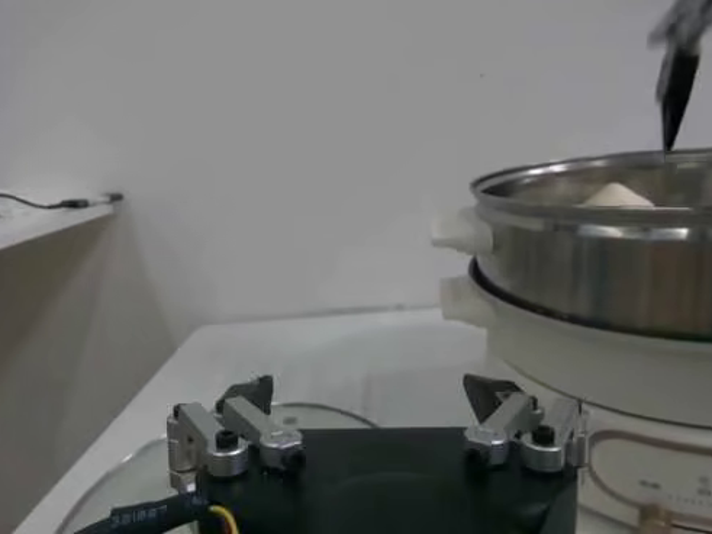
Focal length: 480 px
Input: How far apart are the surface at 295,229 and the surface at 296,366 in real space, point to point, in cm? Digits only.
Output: 21.9
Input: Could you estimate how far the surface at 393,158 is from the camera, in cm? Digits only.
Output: 68.0
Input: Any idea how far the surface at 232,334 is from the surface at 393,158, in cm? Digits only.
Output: 34.9
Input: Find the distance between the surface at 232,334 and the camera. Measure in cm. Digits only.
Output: 70.9
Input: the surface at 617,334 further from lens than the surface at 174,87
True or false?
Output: False.
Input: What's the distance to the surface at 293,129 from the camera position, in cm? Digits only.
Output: 67.6
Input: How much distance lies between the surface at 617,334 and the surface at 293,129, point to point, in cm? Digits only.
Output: 52.3
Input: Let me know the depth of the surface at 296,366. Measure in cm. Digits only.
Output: 59.3
